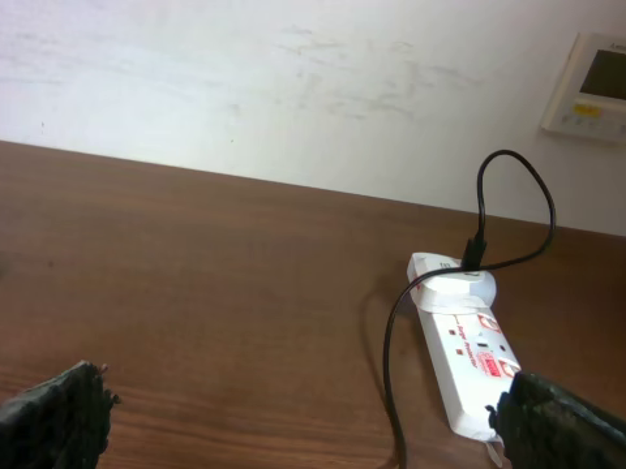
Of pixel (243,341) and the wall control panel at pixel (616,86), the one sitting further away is the wall control panel at pixel (616,86).
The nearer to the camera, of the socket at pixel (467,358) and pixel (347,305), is the socket at pixel (467,358).
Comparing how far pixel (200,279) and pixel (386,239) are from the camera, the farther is pixel (386,239).
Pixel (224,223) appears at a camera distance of 0.496 metres.
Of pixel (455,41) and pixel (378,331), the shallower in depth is pixel (378,331).
